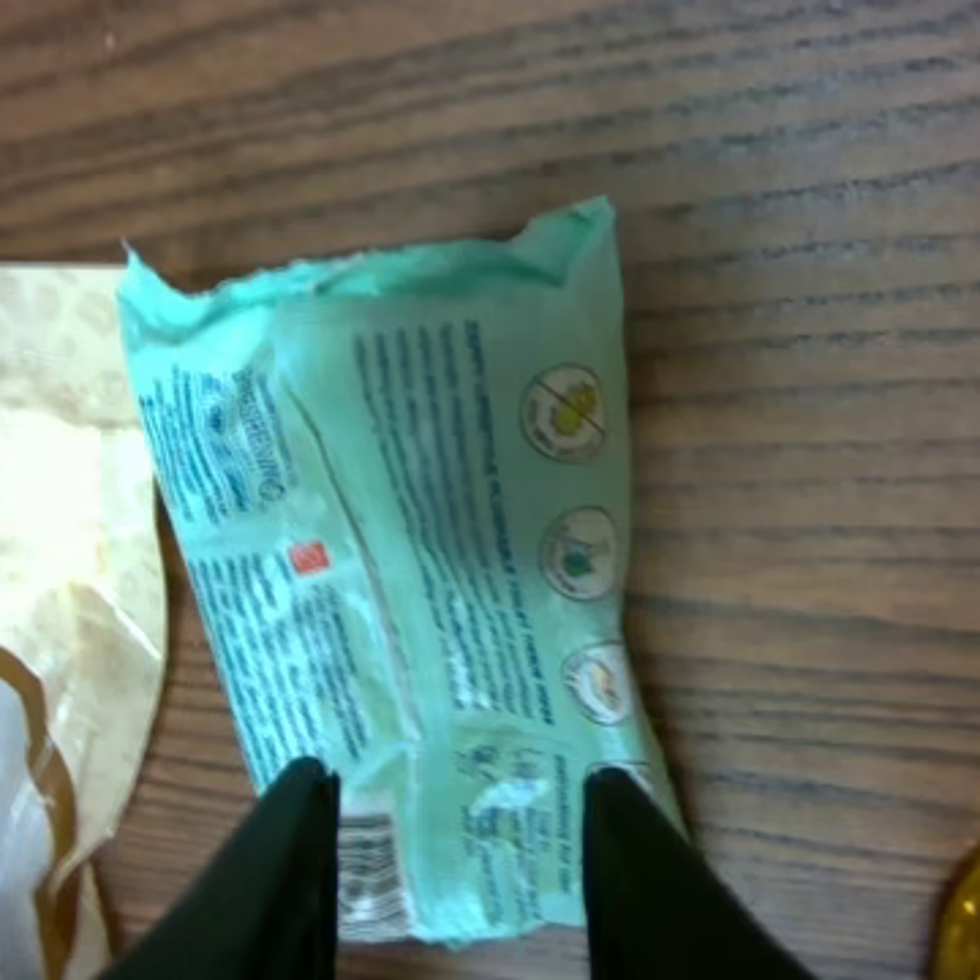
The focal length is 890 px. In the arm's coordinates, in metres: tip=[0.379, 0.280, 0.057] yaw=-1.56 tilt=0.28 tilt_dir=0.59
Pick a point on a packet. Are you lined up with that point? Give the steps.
Packet: at (393, 567)
Spot straight below the gripper: (522, 679)
Gap right in the picture ≈ -0.020 m
Gap up in the picture ≈ 0.015 m
Picture right, in the arm's axes = (cos(yaw), sin(yaw)) = (cos(-1.56), sin(-1.56)) = (0.011, -1.000)
Picture up, in the arm's axes = (-sin(yaw), cos(yaw)) = (1.000, 0.011)
Move = gap right × picture right + gap up × picture up = -0.020 × (0.011, -1.000) + 0.015 × (1.000, 0.011) = (0.015, 0.020) m
Goal = tip + move = (0.379, 0.280) + (0.015, 0.020) = (0.394, 0.300) m
Length of the move = √(0.015² + 0.020²) = 0.025 m
Lined up (within 0.02 m)? 0.025 ≥ 0.02, so no
